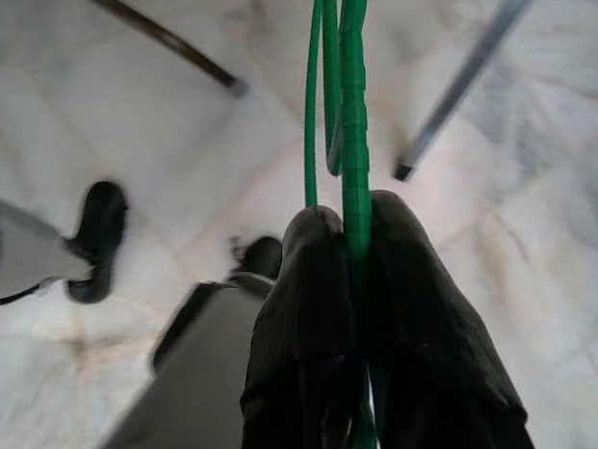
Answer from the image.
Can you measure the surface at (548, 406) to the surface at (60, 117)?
0.899 m

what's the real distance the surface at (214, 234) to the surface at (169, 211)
0.077 m

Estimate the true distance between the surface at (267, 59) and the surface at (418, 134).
0.254 m

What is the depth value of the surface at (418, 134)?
0.588 m

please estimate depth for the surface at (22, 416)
0.619 m

